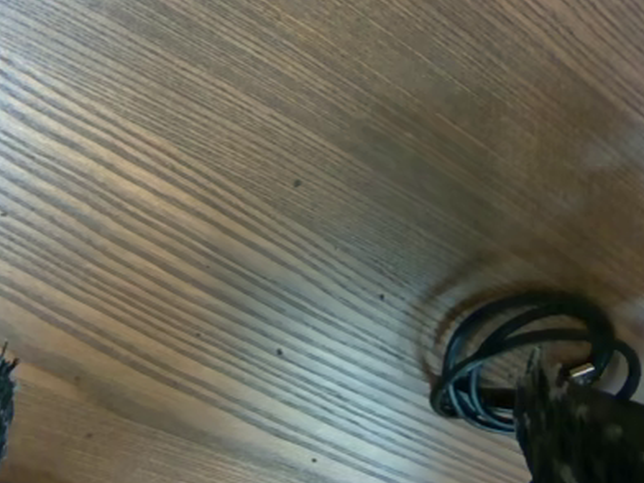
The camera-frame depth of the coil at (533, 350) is 0.29 m.
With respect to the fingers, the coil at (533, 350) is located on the right.
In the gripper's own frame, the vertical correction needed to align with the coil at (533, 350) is 0.13 m down.
